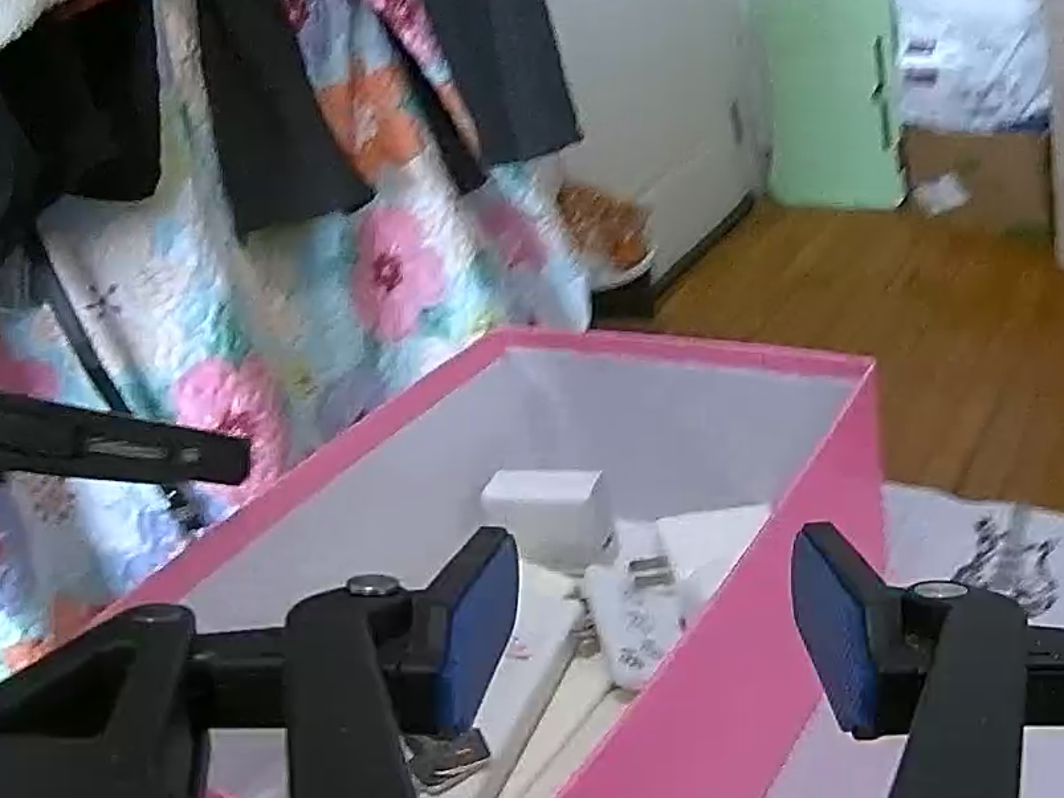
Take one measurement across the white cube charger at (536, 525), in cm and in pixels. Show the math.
Real size: about 5.9 cm
Edges: (493, 525), (614, 525)
Size in pixels = 614 - 493 = 121 px
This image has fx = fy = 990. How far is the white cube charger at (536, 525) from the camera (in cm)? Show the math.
Depth = focal length * real size / size in pixels = 990 * 5.9 / 121 = 48.3 cm
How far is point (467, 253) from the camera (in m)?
1.25
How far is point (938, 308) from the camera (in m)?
2.00
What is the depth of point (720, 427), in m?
0.45
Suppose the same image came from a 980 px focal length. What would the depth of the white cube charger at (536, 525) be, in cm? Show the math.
Depth = focal length * real size / size in pixels = 980 * 5.9 / 121 = 47.8 cm
